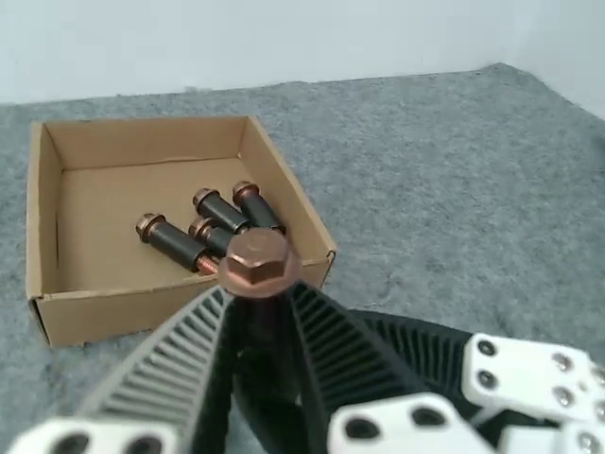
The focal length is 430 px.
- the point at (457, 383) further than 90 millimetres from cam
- yes
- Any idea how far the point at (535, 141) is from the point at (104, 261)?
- They're about 466 millimetres apart.
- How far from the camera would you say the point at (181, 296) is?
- Maybe 213 millimetres.
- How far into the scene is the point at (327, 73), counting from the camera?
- It's 505 millimetres away.
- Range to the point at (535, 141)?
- The depth is 488 millimetres.
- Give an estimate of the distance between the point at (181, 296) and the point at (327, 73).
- Just about 376 millimetres.
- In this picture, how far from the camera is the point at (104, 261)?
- It's 251 millimetres away.
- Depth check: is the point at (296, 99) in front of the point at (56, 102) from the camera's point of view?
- no
